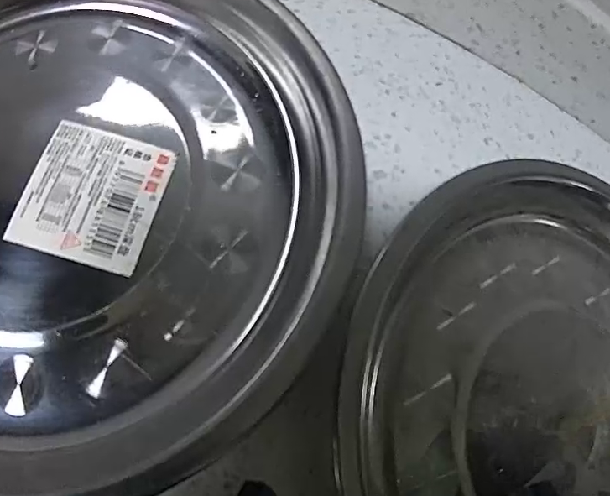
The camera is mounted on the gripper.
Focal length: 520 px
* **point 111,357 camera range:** 11.4 centimeters
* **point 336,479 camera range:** 10.9 centimeters
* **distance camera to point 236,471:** 11.4 centimeters
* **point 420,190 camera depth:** 16.1 centimeters
